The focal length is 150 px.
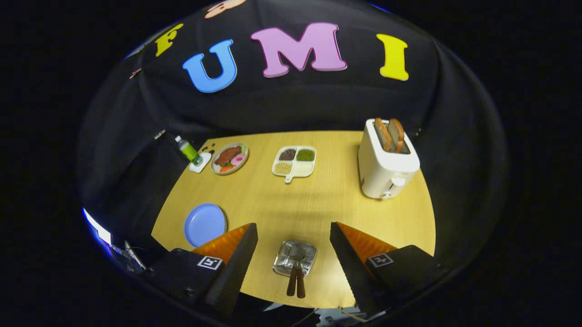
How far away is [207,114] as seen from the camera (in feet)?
2.36

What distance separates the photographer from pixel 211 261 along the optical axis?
2.48 inches

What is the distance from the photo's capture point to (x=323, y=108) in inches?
24.88

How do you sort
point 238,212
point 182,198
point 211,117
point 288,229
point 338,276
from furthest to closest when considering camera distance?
1. point 211,117
2. point 182,198
3. point 238,212
4. point 288,229
5. point 338,276

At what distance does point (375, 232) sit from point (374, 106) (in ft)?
2.01

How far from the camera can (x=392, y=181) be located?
0.28 metres

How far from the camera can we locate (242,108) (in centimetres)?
67.9

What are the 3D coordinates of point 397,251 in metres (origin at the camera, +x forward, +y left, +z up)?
(0.067, -0.069, -0.063)

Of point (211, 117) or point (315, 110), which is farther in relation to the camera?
point (211, 117)

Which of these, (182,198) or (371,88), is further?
(182,198)

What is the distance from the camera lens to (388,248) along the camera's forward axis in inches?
3.17

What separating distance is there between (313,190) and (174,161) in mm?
1124

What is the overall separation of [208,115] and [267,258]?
2.859 feet

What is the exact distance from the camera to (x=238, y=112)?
700 mm

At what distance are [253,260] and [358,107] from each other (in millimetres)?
789

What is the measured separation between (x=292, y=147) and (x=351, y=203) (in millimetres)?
353

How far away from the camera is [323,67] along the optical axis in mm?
455

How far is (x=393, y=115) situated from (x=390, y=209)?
1.829 ft

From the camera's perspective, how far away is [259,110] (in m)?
0.68

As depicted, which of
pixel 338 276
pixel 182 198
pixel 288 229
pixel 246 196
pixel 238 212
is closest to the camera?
pixel 338 276

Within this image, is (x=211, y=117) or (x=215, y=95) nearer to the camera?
(x=215, y=95)

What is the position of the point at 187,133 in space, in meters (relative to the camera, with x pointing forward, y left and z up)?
(0.865, 0.801, 0.304)

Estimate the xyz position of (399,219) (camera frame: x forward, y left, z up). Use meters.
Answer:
(0.311, -0.285, -0.157)
